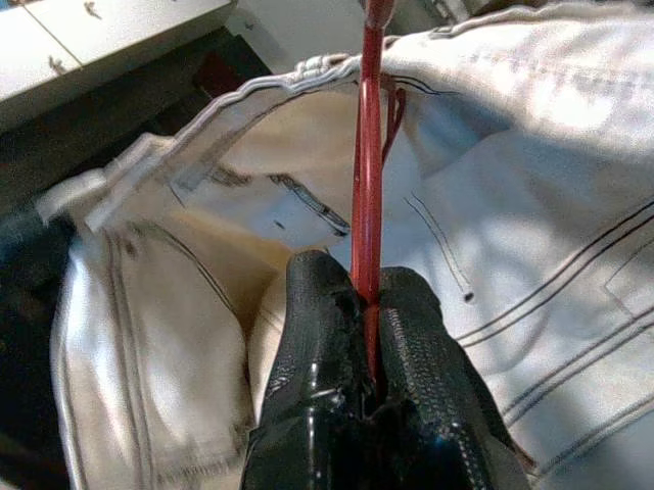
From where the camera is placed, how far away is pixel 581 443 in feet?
0.59

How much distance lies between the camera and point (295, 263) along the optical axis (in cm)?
8.8

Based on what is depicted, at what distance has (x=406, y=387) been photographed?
0.06 m

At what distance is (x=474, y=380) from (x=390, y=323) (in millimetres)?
16

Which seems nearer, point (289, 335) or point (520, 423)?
point (289, 335)

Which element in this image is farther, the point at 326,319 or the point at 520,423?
the point at 520,423

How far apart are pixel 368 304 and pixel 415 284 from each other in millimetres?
11

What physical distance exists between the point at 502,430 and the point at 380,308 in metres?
0.03

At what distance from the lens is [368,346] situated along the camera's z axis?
0.233ft

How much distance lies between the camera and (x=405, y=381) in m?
0.06

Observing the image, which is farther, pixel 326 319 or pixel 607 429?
pixel 607 429

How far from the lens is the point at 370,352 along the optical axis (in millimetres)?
70

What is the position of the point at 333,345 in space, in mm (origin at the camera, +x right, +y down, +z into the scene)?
(1, 16, 63)

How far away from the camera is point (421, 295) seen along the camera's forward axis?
8.0 centimetres

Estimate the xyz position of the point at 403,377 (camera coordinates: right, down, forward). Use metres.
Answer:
(0.011, 0.020, 0.062)

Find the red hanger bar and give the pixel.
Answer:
(368, 152)

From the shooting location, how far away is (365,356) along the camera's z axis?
0.07 meters
